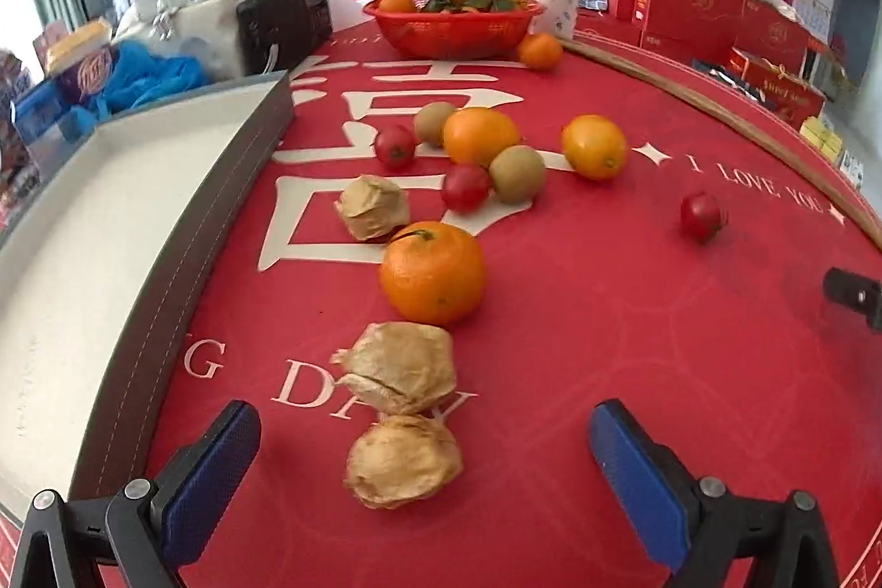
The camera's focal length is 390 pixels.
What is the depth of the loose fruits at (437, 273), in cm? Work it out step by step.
Physical size: about 3.5 cm
Opposite edges: (381, 262), (486, 283)
Apparent size = sqrt((486 - 381)^2 + (283 - 262)^2) = 107 px
Distance from the camera = focal length * physical size / apparent size = 390 * 3.5 / 107 = 12.8 cm
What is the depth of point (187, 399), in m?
0.115
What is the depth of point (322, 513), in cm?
9.4
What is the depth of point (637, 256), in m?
0.155
